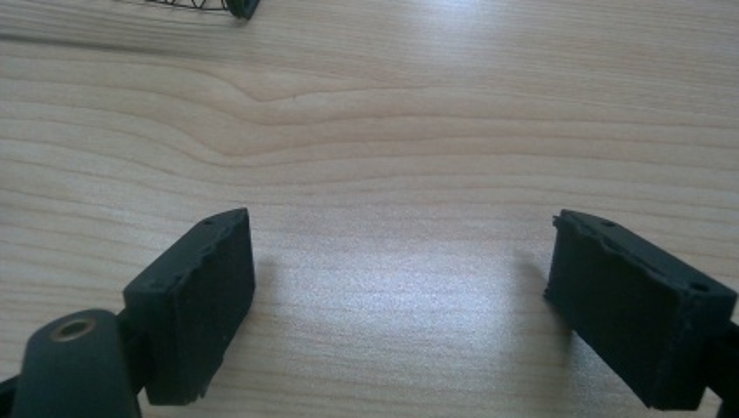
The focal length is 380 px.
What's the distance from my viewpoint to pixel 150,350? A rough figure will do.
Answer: 6 cm
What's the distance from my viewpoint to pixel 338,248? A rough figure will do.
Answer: 11 cm
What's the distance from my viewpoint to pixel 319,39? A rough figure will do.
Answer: 15 cm
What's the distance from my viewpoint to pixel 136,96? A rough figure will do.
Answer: 14 cm
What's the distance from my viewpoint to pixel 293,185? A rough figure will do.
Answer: 12 cm
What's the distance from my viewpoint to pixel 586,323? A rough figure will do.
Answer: 8 cm
